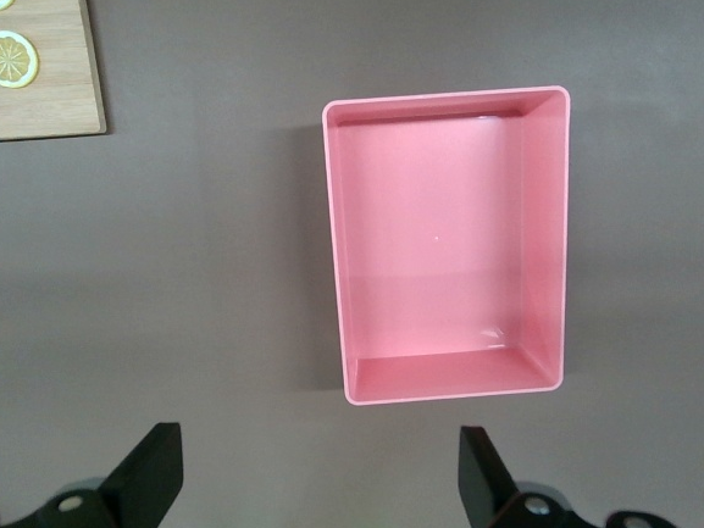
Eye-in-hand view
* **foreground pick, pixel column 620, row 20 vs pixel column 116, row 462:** pixel column 620, row 20
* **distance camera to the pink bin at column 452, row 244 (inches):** 22.9
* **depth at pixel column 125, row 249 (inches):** 22.8
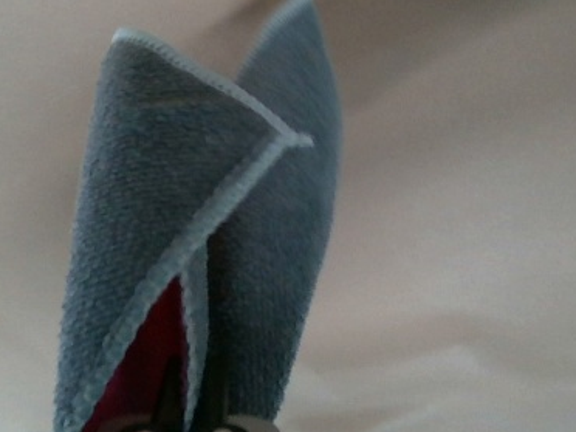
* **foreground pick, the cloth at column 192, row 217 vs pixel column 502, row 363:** cloth at column 192, row 217
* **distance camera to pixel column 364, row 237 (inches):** 20.3
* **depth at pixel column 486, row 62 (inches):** 15.2
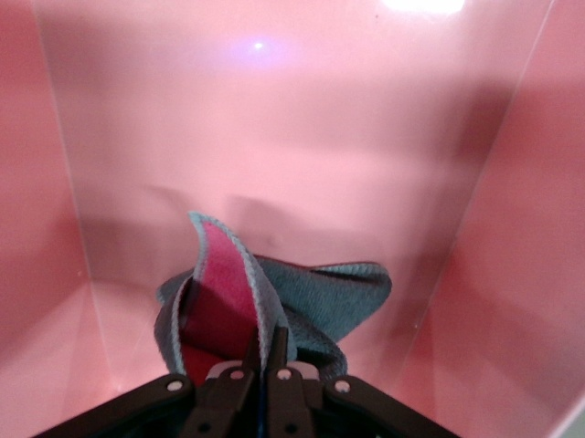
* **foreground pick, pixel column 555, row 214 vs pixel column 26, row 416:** pixel column 555, row 214
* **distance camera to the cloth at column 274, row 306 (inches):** 6.5
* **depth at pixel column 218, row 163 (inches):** 7.1
